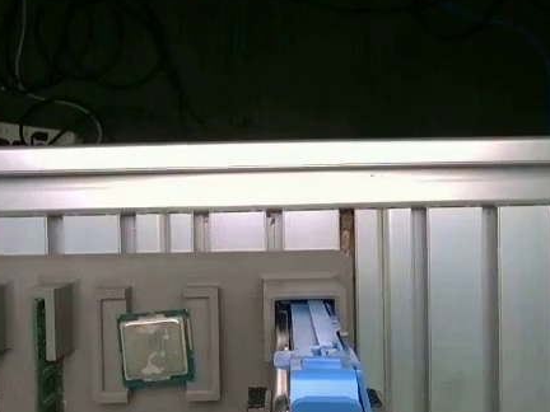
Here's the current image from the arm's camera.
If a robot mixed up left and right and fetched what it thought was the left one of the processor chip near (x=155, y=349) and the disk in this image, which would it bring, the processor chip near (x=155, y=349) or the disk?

the disk

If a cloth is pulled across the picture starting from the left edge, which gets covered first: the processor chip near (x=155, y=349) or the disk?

the processor chip

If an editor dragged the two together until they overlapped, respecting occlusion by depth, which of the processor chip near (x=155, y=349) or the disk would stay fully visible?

the disk

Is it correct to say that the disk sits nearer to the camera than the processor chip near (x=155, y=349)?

yes

